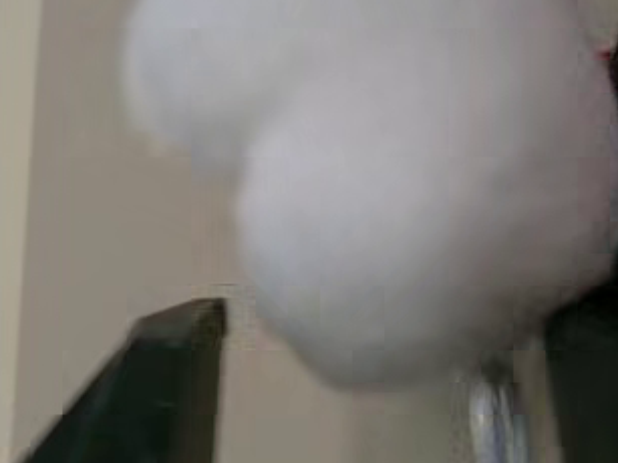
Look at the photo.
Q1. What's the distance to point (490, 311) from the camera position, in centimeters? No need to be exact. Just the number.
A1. 8

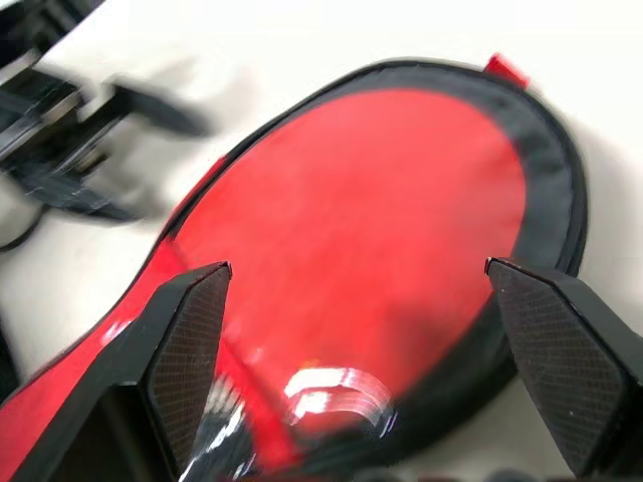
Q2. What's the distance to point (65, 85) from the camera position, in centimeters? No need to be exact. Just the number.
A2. 23

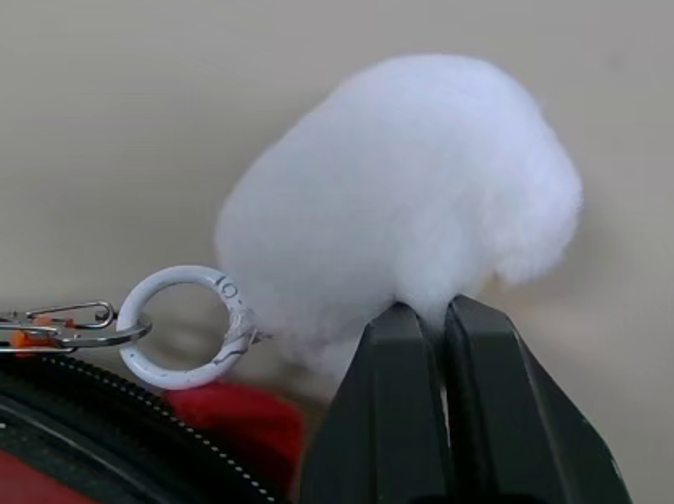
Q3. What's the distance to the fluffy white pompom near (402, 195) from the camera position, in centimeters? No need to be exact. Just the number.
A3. 9

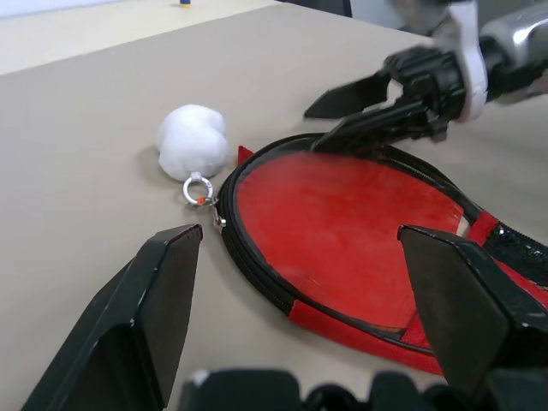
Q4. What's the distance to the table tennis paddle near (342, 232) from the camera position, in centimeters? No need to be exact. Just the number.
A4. 22

